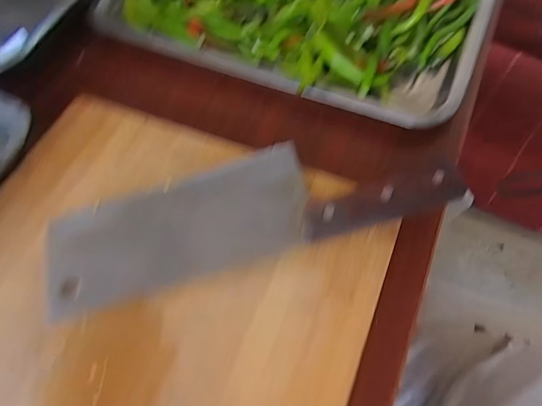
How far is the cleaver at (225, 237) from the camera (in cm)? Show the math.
Opposite edges: (45, 287), (453, 165)
Actual size: about 30.7 cm
Size in pixels = sqrt((453 - 45)^2 + (287 - 165)^2) = 426 px
Focal length: about 420 px
Depth = focal length * actual size / size in pixels = 420 * 30.7 / 426 = 30.3 cm
